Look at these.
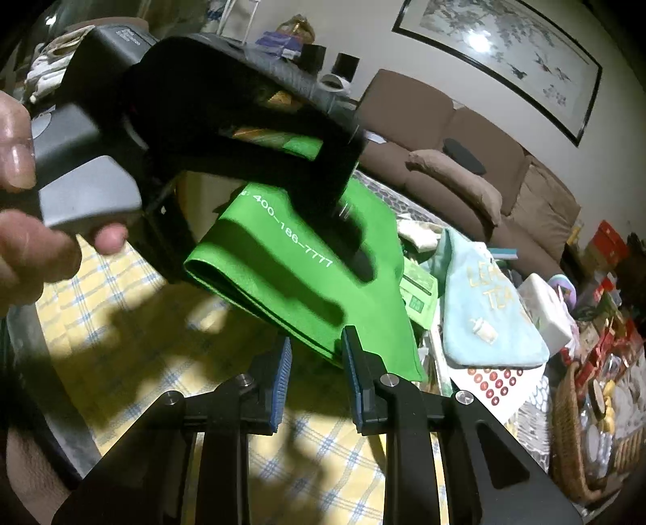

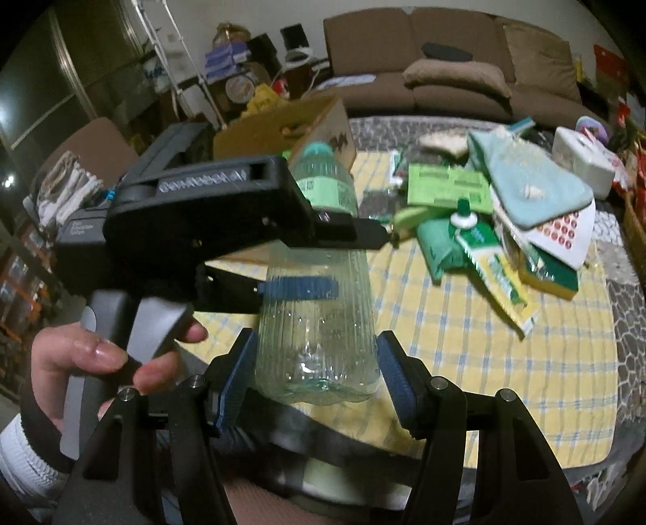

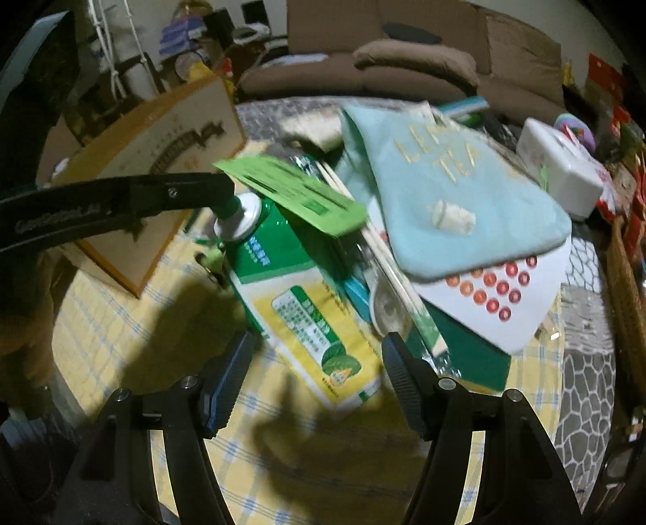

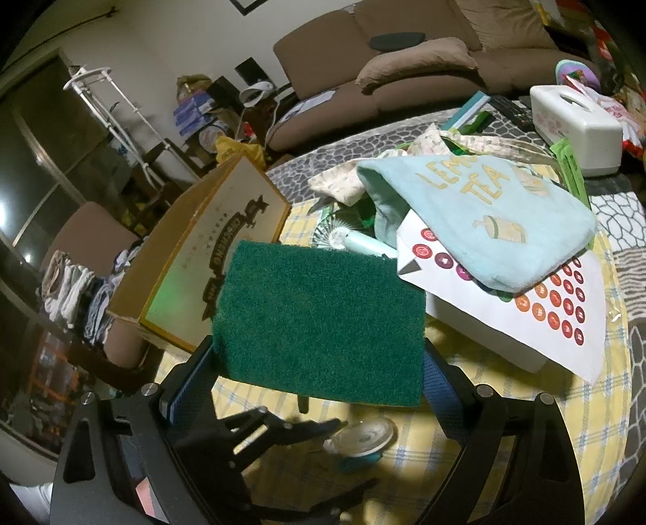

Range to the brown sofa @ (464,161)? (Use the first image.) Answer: 98.6 centimeters
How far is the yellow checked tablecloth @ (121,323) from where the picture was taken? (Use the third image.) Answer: 23.3 centimeters
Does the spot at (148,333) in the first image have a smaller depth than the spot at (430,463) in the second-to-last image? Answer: no
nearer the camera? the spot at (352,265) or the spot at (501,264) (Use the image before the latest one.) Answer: the spot at (501,264)
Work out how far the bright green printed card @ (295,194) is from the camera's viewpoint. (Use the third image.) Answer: 17.4 centimeters
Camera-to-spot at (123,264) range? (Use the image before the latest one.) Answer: 22.1 centimeters
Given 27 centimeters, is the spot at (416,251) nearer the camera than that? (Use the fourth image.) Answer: yes
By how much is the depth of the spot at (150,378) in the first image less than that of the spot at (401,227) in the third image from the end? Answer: 15.9 centimeters
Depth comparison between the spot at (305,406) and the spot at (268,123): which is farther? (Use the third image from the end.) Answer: the spot at (268,123)
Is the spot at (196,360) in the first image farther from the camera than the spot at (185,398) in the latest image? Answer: yes
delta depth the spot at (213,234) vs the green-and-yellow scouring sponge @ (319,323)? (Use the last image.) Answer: 22.0 centimeters
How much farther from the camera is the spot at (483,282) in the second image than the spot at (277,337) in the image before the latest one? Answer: 12.2 centimeters
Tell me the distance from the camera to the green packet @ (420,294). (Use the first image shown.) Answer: 25.1 centimeters
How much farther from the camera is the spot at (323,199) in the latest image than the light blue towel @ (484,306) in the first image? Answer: 7.3 centimeters
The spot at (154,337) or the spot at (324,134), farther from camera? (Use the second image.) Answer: the spot at (324,134)
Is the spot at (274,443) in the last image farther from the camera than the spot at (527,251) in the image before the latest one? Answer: yes
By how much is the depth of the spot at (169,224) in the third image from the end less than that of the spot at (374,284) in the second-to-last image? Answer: 9.6 centimeters
